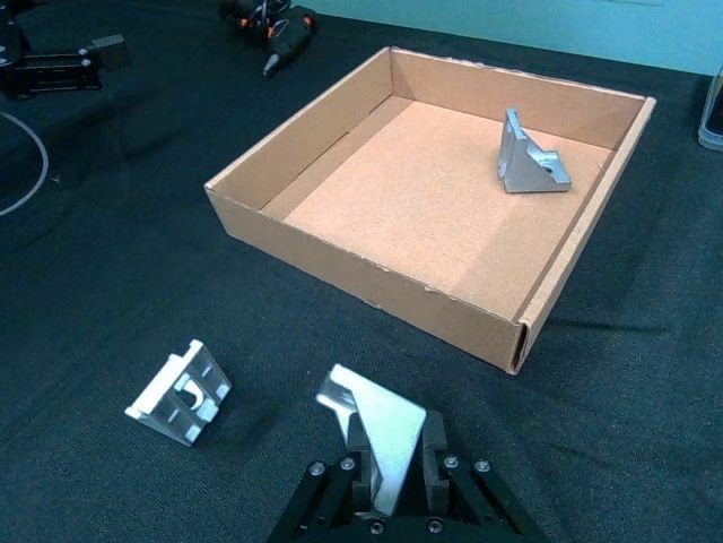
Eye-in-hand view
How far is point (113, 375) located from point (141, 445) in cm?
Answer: Approx. 4.7 centimeters
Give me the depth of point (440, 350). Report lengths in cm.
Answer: Approx. 22.2 centimeters
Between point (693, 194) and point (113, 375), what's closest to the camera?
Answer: Point (113, 375)
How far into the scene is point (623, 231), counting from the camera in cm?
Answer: Approx. 26.0 centimeters
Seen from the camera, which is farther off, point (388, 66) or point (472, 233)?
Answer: Point (388, 66)
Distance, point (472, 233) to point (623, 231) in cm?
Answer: Approx. 8.7 centimeters
